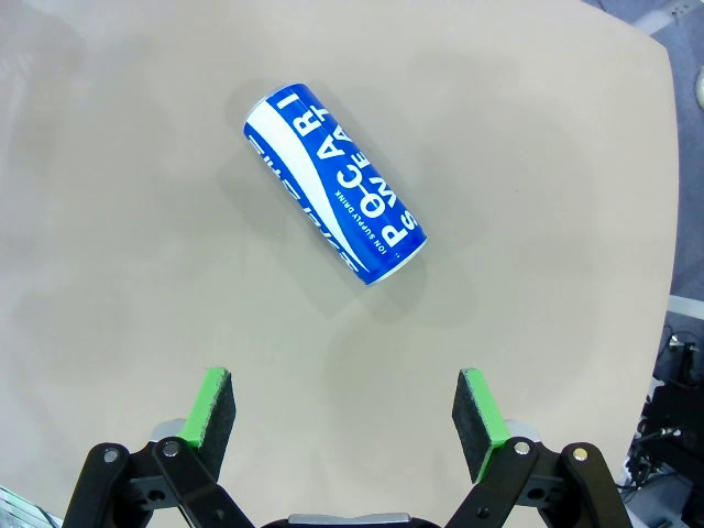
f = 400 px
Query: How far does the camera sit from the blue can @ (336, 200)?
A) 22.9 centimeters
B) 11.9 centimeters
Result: A)
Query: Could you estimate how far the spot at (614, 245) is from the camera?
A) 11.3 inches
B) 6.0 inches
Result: A)
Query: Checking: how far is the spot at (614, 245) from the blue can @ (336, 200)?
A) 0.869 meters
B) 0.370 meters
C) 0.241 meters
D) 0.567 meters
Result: C)
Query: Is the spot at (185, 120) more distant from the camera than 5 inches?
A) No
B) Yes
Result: B)
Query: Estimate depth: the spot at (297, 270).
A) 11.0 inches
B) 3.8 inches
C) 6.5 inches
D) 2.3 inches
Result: A)
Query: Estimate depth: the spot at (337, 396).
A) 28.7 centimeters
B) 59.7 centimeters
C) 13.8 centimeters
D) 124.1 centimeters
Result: A)
